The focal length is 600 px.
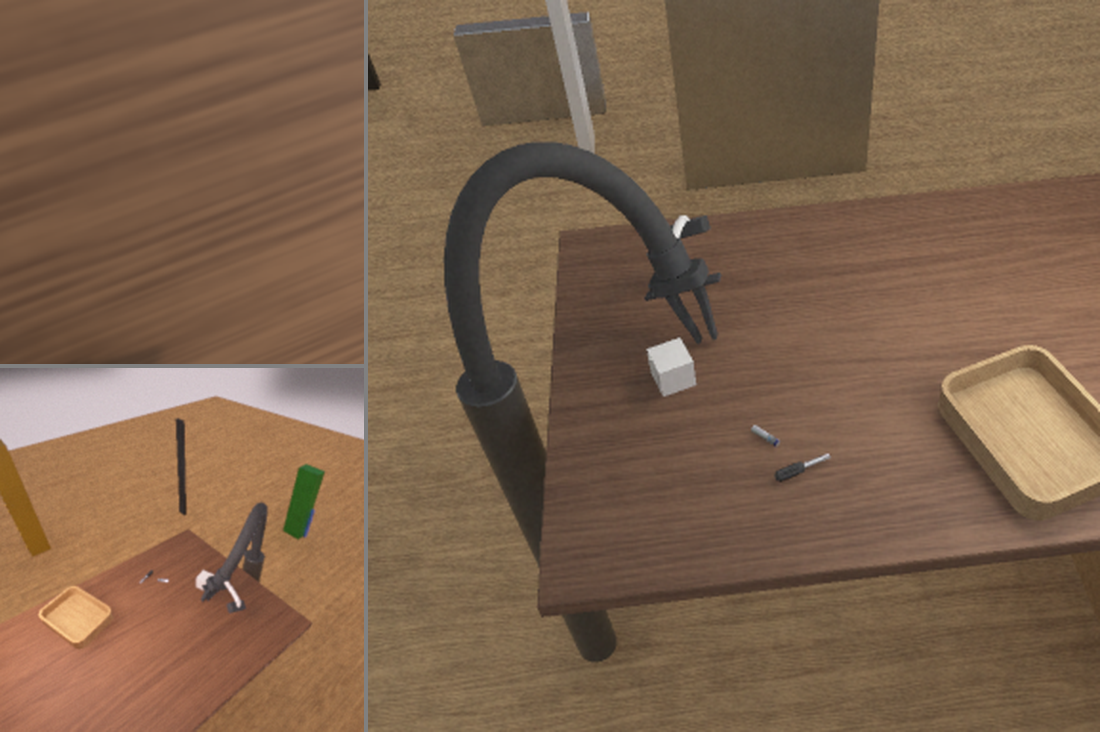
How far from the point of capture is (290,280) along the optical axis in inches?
6.55

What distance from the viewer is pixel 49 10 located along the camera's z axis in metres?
0.100

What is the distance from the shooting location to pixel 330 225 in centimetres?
15.9

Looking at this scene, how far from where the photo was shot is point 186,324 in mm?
161

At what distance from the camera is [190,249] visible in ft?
0.478

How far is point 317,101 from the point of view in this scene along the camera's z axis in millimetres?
134

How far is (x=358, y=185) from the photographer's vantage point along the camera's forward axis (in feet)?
0.508

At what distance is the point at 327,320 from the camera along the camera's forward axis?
184 millimetres
